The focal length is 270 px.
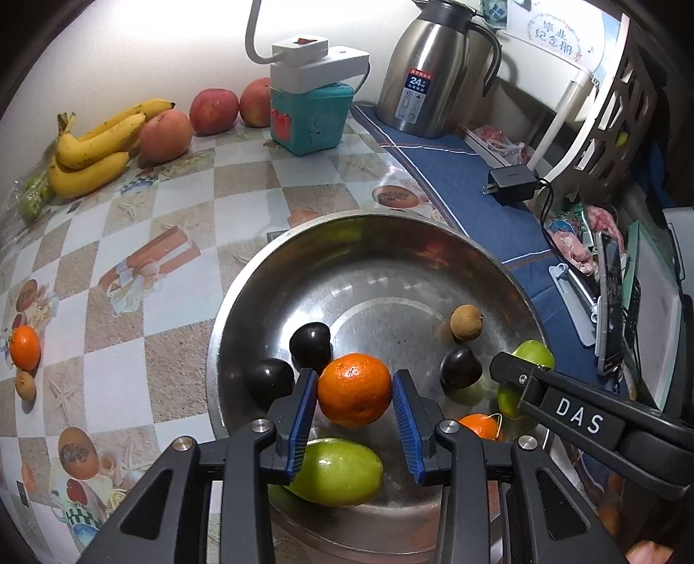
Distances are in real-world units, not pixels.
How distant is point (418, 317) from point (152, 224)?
25.0 cm

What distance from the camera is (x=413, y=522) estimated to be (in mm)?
116

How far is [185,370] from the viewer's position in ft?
0.471

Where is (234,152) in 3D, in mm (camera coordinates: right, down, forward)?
(-141, -184, 260)

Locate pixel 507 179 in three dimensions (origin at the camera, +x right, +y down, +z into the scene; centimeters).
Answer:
(21.3, -17.1, 28.9)

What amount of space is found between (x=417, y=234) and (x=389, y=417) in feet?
0.455

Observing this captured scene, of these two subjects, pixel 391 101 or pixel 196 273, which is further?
pixel 391 101

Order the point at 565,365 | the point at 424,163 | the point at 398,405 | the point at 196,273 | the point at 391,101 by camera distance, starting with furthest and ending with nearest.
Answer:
the point at 391,101 → the point at 424,163 → the point at 565,365 → the point at 196,273 → the point at 398,405

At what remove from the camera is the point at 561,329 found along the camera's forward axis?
0.224 m

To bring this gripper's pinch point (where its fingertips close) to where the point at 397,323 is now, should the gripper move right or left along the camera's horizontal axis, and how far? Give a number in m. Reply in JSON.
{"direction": "right", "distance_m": 0.033}

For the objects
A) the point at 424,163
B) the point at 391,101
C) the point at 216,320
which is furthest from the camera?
the point at 391,101

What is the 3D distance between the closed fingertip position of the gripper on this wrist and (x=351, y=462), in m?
0.044

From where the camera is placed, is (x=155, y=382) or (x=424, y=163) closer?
(x=155, y=382)

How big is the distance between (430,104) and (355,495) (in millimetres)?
482

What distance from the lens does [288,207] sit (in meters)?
0.223

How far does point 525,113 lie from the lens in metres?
0.477

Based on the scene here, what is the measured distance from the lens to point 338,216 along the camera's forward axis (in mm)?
185

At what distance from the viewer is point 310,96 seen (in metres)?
0.205

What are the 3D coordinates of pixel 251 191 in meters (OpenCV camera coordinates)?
(-0.096, -0.110, 0.227)

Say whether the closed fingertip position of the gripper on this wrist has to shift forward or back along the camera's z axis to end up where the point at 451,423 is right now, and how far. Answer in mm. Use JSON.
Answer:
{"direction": "back", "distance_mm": 54}

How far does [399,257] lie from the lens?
0.210 m

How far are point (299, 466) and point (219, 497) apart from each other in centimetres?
9.4

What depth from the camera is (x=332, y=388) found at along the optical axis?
11.4cm

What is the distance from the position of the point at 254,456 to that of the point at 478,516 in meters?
0.060

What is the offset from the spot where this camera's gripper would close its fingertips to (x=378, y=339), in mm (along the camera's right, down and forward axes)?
(19, -12, 51)

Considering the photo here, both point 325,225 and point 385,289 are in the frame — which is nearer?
point 325,225

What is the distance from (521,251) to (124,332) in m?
0.402
